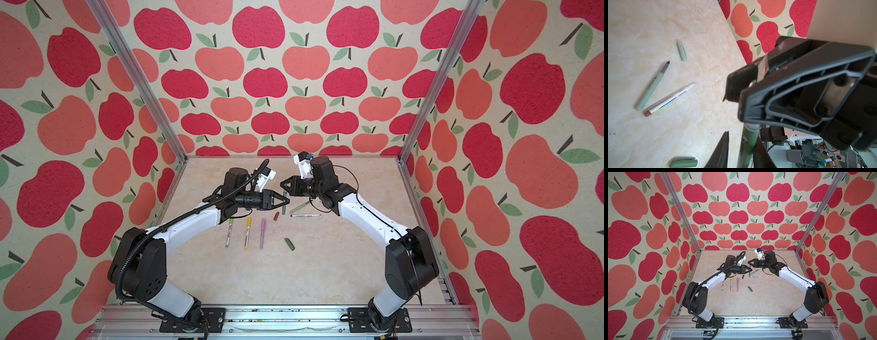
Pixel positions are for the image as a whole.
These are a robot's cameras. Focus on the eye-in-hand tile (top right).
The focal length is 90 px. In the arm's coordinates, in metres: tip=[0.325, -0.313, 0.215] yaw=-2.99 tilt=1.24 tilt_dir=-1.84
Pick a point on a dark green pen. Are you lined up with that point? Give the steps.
Dark green pen: pixel (747, 145)
Where the gripper would land if lowered vertically: (739, 136)
Gap right in the picture ~ -0.014 m, after correcting for the viewing angle (in raw pixels, the point is right of the landing spot)
Gap up in the picture ~ -0.007 m
Picture right, in the arm's axes = (cos(yaw), sin(yaw)) = (cos(-2.99), sin(-2.99)) = (-0.989, -0.151)
Picture up, in the arm's axes = (-sin(yaw), cos(yaw)) = (0.151, -0.989)
Move = gap right * picture right + gap up * picture up = -0.014 * (-0.989, -0.151) + (-0.007) * (0.151, -0.989) = (0.013, 0.009) m
New position = tip + move = (0.325, -0.313) + (0.013, 0.009) = (0.338, -0.304) m
Length of the move = sqrt(0.013**2 + 0.009**2) = 0.016 m
Lined up (within 0.02 m)? 0.016 < 0.02, so yes
